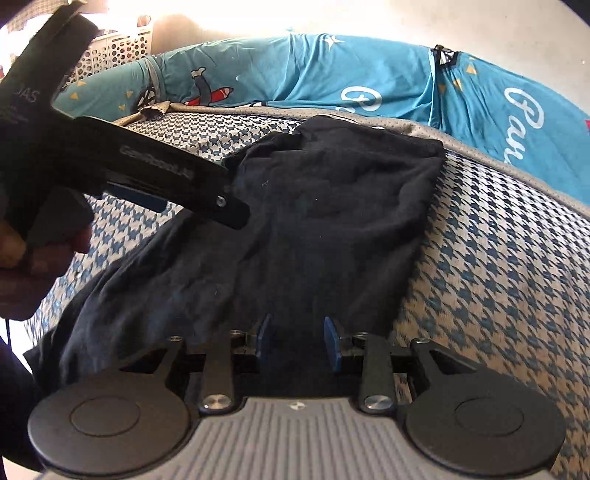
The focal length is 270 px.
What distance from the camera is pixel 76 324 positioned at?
0.509 feet

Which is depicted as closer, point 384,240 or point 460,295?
point 460,295

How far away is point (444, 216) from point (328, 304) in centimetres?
16.8

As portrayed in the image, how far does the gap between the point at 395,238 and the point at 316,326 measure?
106 millimetres

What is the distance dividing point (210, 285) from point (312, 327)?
79mm

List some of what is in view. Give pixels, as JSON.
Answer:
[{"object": "white perforated plastic basket", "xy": [122, 46]}]

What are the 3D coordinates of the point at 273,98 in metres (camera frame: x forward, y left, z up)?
(0.493, 0.046, 0.320)

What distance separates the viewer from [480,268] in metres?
0.21

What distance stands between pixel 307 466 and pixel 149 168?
4.31 inches

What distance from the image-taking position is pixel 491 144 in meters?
0.35

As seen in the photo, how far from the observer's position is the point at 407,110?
38.7 centimetres

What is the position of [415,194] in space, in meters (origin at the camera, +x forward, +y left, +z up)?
(0.256, -0.120, 0.064)

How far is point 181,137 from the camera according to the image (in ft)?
1.38

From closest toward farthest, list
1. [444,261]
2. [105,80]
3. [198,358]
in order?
[198,358]
[444,261]
[105,80]

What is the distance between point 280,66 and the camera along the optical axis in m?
0.45

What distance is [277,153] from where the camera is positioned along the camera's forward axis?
0.30m

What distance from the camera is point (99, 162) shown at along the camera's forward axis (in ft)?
0.27

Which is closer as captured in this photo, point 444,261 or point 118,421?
point 118,421
